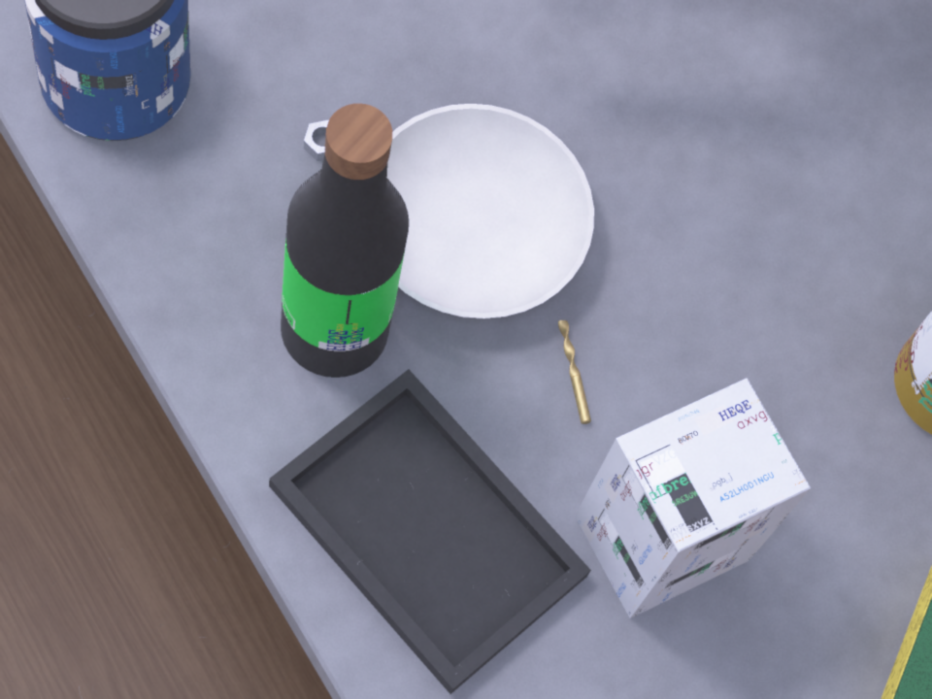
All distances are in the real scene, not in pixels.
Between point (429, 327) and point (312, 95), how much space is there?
15.8 cm

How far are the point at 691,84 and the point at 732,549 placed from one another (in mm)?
309

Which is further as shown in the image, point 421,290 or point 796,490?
point 421,290

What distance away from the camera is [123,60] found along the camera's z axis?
1078mm

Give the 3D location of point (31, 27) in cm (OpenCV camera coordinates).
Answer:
(-23.0, -17.0, 109.2)

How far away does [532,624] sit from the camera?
1.09m

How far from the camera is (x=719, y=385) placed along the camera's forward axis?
1.15 m

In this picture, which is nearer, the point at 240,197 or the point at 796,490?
the point at 796,490

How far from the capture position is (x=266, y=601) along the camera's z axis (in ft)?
6.16

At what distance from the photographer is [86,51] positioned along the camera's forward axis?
3.503 feet

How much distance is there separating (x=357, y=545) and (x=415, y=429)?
0.07m

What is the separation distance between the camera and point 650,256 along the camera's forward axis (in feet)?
3.85

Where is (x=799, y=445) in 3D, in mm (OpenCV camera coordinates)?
(185, 53, 1142)

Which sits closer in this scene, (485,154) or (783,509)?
(783,509)

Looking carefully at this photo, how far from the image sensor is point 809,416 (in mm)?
1149

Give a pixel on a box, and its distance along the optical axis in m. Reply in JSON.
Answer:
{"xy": [689, 497], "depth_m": 0.986}

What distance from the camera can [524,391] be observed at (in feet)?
3.73

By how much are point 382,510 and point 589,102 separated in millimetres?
280

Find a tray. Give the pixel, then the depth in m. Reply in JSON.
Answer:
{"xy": [429, 530], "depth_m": 1.098}
